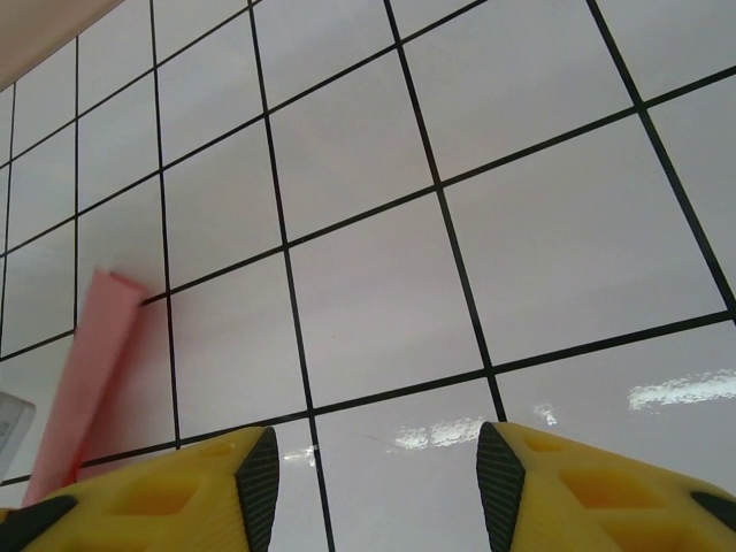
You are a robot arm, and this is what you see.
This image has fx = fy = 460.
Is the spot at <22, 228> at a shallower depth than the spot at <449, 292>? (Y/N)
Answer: N.
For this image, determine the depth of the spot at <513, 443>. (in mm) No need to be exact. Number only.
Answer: 78
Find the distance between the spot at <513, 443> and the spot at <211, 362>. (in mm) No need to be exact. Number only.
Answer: 244
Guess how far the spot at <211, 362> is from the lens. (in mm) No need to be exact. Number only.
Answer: 287
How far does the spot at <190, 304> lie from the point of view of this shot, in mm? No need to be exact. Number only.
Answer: 304
